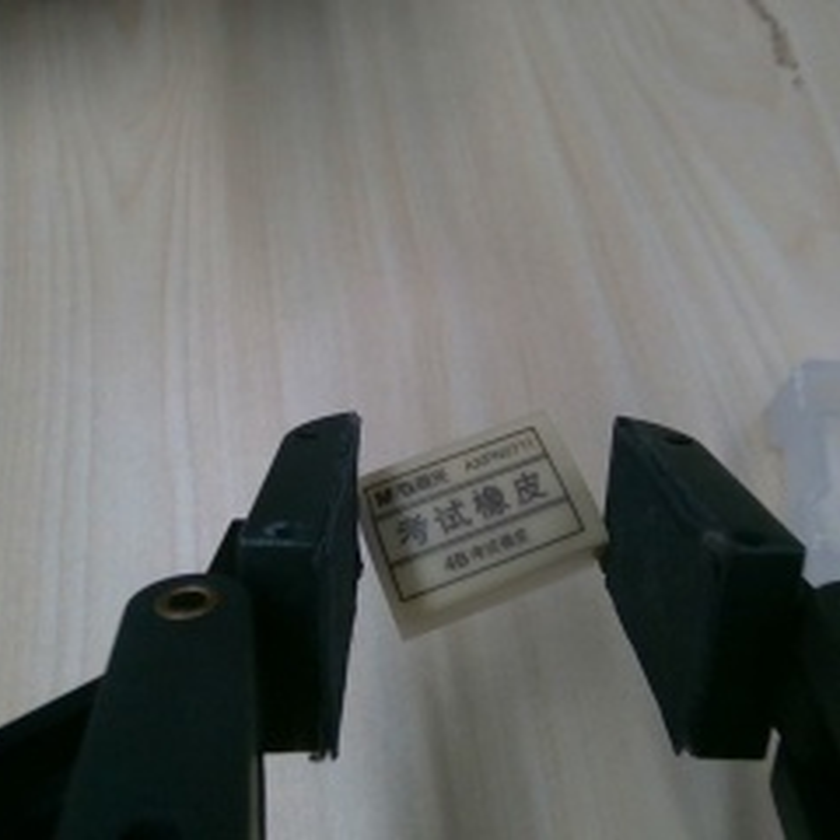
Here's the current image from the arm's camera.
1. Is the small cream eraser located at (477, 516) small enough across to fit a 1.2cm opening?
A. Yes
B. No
B
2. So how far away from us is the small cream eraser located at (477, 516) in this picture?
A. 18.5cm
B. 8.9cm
B
